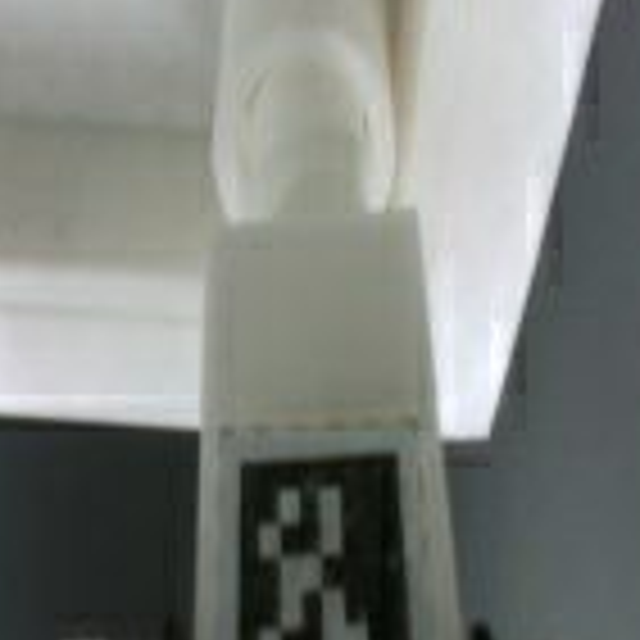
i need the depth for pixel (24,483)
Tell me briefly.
Pixel (24,483) appears at a camera distance of 8.8in.
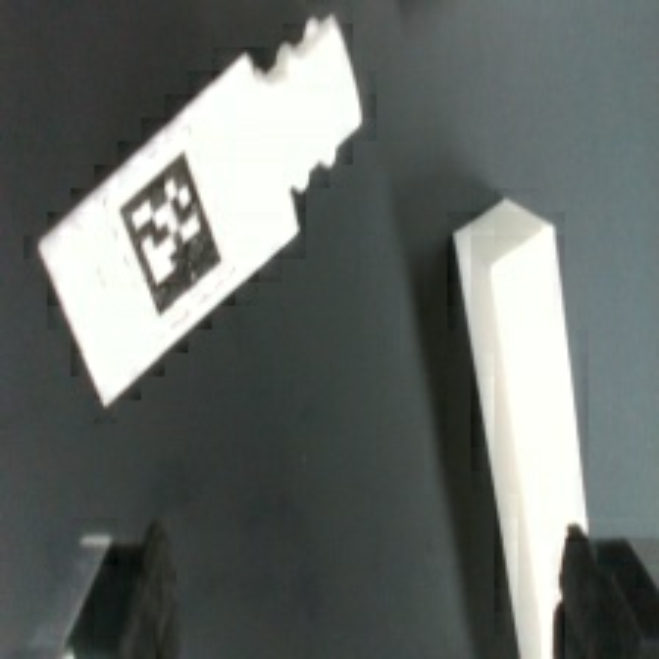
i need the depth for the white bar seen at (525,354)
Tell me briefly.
The white bar seen at (525,354) appears at a camera distance of 5.9in.
